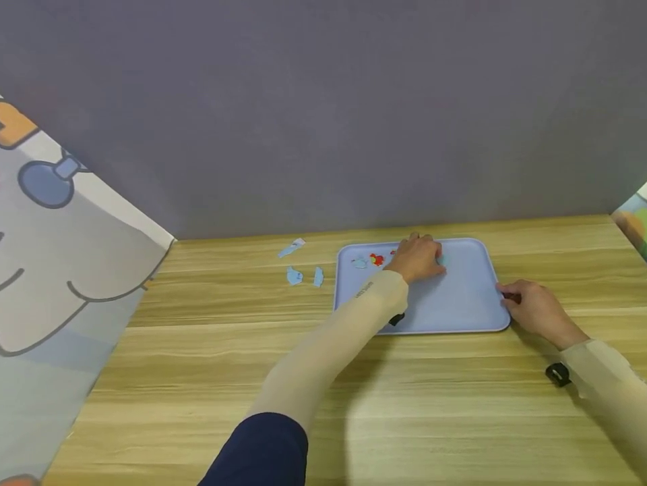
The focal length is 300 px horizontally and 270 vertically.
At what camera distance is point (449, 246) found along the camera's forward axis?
603mm

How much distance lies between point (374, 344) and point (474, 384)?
16.8 centimetres

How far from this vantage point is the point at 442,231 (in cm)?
63.9

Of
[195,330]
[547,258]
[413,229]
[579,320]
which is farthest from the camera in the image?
[413,229]

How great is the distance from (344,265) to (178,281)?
363 millimetres

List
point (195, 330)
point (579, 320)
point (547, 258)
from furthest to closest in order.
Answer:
point (195, 330) > point (547, 258) > point (579, 320)

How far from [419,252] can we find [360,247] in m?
0.180

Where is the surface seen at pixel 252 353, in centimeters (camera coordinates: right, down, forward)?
(-11.9, 21.0, 53.8)

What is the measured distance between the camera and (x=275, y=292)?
0.633 metres

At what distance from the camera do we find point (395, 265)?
488 millimetres

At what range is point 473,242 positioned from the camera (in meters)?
0.593

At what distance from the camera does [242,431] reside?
0.303 metres

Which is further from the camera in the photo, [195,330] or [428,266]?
[195,330]

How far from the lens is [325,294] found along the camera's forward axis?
0.601m

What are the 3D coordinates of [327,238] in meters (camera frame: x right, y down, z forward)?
(0.010, -0.012, 0.709)

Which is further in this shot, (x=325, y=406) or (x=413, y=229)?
(x=413, y=229)

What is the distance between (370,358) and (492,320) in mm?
216

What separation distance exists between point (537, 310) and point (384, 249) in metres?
0.314

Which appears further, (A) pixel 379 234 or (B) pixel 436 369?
(A) pixel 379 234

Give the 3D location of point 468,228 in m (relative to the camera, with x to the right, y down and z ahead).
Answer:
(0.315, -0.035, 0.630)

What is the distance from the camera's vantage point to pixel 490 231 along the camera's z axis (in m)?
0.606

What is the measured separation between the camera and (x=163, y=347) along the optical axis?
1.949 ft

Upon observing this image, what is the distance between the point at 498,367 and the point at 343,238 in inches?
16.08
